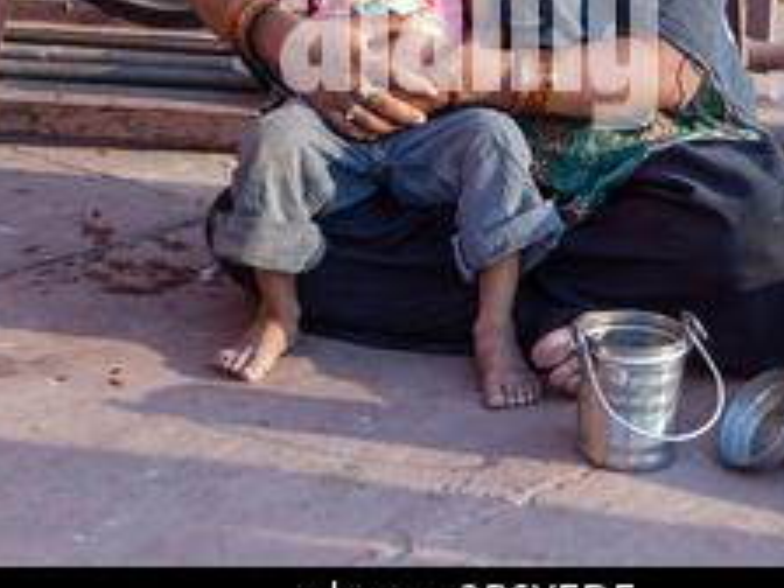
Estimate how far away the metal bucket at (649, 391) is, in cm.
280.3
